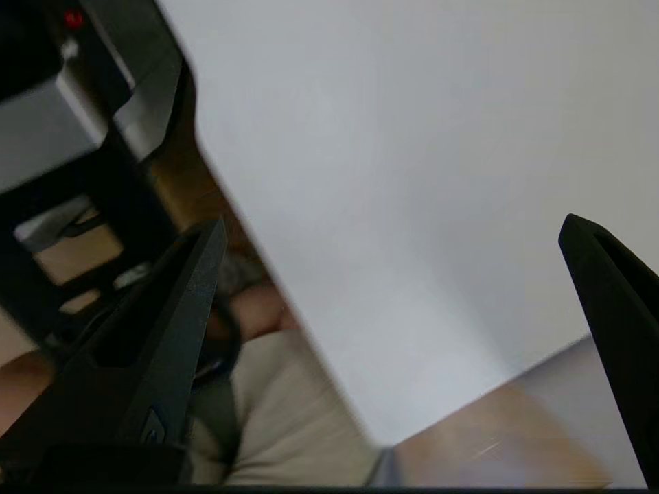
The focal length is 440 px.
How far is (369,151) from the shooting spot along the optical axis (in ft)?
1.33

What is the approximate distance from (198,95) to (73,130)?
9.4 cm

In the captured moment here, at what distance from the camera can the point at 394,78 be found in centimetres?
39.4

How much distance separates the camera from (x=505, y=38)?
0.41 meters

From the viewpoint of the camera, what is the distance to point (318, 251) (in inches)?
16.55

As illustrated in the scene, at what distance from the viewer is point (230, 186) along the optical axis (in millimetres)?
384

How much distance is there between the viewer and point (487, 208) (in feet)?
1.49

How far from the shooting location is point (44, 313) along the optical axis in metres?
0.37

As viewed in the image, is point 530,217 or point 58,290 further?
point 530,217

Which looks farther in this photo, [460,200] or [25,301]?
[460,200]

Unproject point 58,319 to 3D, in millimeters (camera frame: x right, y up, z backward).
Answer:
(-224, -60, -376)

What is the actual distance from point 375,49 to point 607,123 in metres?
0.28

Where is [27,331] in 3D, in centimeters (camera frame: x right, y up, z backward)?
(-24.6, -6.9, -37.1)

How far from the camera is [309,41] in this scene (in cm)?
36.9

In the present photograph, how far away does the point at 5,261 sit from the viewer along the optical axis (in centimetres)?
35.4

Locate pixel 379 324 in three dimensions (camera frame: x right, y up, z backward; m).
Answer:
(0.053, -0.080, -0.459)

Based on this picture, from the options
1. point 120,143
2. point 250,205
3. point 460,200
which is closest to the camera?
point 120,143

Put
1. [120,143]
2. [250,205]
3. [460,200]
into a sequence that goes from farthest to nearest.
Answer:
[460,200]
[250,205]
[120,143]

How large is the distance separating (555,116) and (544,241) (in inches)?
5.31

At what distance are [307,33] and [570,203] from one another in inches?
13.19

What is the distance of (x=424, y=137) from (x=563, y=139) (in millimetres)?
163

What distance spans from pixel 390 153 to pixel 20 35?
293mm

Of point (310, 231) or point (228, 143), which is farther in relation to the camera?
point (310, 231)
